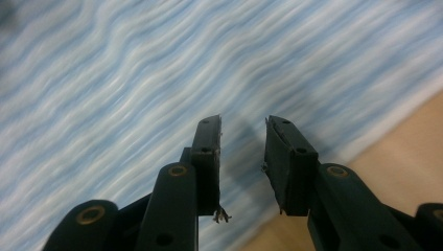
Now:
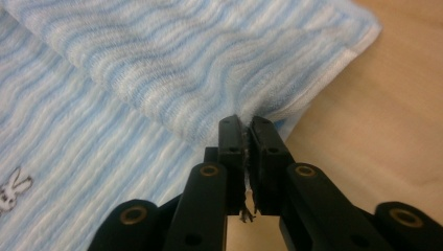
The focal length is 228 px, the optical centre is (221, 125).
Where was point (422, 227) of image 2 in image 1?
on the gripper
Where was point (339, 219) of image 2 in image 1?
on the gripper
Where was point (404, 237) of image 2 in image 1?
on the gripper
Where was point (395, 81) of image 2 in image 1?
out of view
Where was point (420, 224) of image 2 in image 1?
on the gripper
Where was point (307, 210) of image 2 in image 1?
on the gripper
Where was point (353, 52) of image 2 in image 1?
out of view
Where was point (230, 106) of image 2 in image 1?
hidden
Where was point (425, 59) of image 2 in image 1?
out of view
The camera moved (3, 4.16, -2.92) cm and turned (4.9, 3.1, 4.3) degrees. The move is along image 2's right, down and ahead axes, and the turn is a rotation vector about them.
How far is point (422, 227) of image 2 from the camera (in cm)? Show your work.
Match in image 1: it moves with the camera, so can't triangulate
Estimated depth ~ 5.4 cm
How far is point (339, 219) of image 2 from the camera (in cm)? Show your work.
Match in image 1: it moves with the camera, so can't triangulate
Estimated depth ~ 5.4 cm
